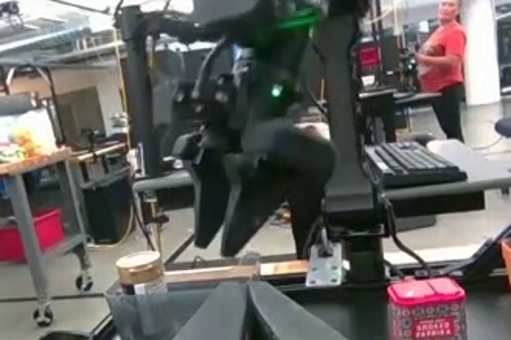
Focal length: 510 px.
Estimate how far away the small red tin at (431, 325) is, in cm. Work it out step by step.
True span ~ 6.7 cm
Opposite edges: (392, 328), (465, 323)
Apparent span = sqrt((465 - 392)**2 + (328 - 323)**2) = 73 px
Depth = focal length * true span / apparent span = 510 * 6.7 / 73 = 46.8 cm
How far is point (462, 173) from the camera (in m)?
0.965
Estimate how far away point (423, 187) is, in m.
0.990
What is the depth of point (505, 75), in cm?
417.1
